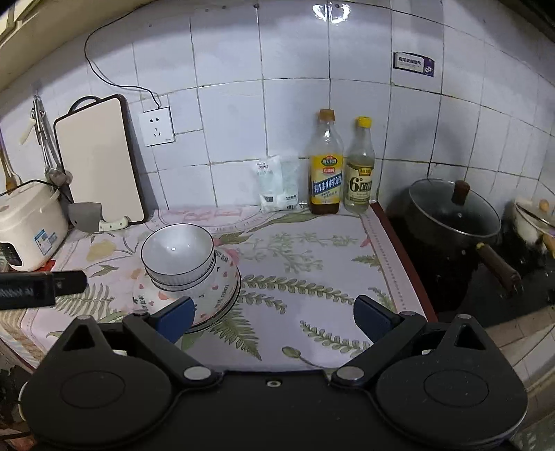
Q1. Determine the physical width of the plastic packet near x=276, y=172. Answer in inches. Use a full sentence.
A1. The true width of the plastic packet near x=276, y=172 is 3.8 inches.

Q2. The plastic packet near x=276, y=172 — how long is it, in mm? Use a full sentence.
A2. At full length, the plastic packet near x=276, y=172 measures close to 136 millimetres.

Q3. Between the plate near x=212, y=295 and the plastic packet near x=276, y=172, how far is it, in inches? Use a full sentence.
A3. A string stretched from the plastic packet near x=276, y=172 to the plate near x=212, y=295 would measure 13.1 inches.

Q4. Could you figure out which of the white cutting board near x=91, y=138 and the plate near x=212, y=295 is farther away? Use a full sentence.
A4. In terms of distance to the camera, between the white cutting board near x=91, y=138 and the plate near x=212, y=295 the larger belongs to the white cutting board.

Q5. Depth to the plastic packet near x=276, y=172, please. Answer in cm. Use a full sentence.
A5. Measured from the camera, the plastic packet near x=276, y=172 is 61.2 centimetres away.

